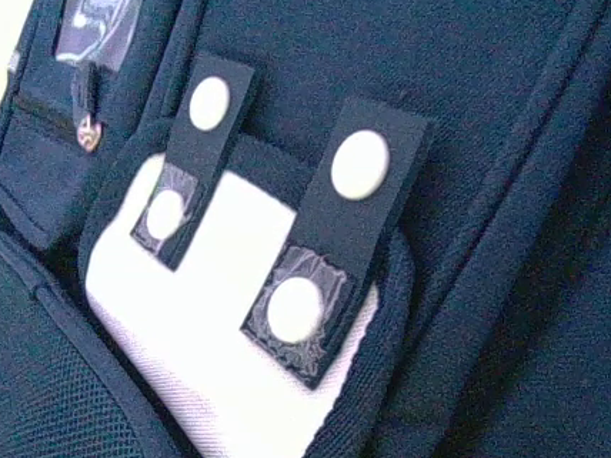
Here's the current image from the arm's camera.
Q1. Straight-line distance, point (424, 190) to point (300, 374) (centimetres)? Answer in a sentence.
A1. Going straight from point (424, 190) to point (300, 374) covers 5 cm.

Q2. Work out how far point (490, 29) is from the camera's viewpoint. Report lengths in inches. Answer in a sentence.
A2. The range from the camera to point (490, 29) is 4 in.

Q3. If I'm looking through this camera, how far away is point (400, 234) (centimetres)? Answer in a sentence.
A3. From where the picture was taken, point (400, 234) is about 11 cm away.

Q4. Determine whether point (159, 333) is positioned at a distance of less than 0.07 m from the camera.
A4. no

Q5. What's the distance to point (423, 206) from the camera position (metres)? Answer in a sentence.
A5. Relative to the camera, point (423, 206) sits at a depth of 0.11 m.

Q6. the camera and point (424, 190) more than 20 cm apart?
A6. no

